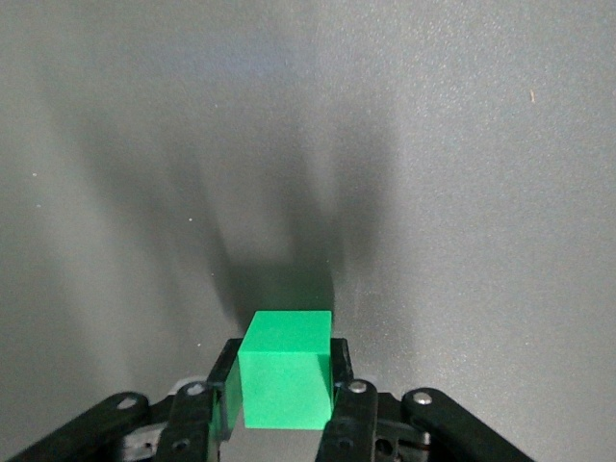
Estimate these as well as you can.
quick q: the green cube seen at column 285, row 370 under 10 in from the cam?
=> Yes.
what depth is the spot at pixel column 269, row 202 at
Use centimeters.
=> Approx. 16.2 cm.
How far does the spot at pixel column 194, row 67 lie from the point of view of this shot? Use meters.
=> Approx. 0.150 m.
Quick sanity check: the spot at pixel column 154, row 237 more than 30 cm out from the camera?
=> No.
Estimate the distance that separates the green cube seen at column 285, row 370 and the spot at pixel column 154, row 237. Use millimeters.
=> Approx. 85 mm.
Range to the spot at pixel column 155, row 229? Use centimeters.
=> Approx. 17.0 cm.
